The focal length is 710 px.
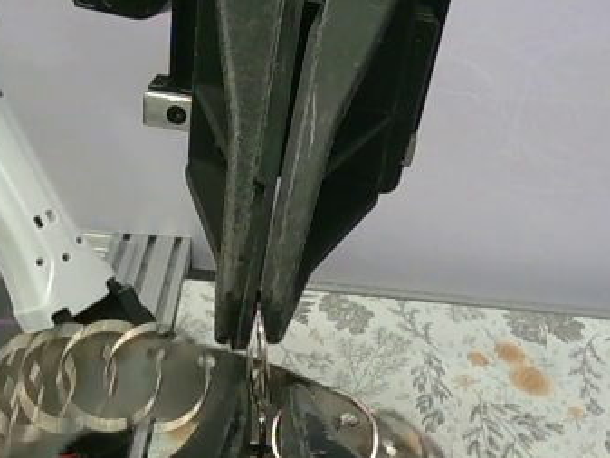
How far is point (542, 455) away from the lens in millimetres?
620

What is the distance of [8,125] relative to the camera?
0.466 meters

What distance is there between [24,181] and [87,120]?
0.309m

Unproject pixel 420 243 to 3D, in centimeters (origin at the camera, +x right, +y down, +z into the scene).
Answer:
(13.4, 1.8, 84.1)

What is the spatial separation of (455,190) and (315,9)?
0.665 metres

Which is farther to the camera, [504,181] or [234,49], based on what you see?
[504,181]

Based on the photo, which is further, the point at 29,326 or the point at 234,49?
the point at 29,326

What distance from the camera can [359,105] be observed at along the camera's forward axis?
0.184 m

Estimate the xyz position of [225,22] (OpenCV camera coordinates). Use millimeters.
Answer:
(-17, -43, 152)

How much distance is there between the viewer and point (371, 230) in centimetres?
83.4

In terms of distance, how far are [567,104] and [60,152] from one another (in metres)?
0.535

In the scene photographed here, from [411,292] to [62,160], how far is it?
42.8 cm

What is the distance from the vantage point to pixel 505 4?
69.3cm

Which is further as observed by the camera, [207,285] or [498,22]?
[207,285]

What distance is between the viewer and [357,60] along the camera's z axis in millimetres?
153

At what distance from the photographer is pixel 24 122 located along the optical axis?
76.0 cm

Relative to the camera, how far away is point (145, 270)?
0.775 meters
